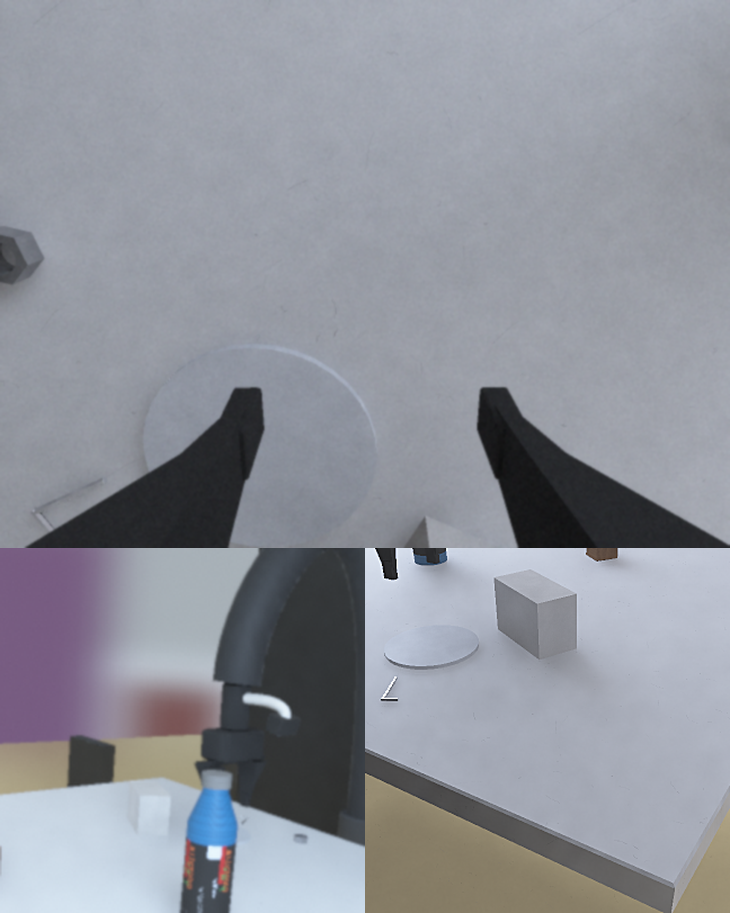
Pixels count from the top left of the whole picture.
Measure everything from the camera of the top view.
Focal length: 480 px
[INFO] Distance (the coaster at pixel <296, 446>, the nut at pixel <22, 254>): 13.4 cm.
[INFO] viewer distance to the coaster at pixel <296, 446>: 21.4 cm.
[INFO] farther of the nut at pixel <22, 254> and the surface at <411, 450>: The surface at <411, 450>.
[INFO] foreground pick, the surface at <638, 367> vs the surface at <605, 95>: The surface at <605, 95>.
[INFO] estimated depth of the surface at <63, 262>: 19.6 cm.
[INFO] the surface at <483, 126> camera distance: 17.7 cm.
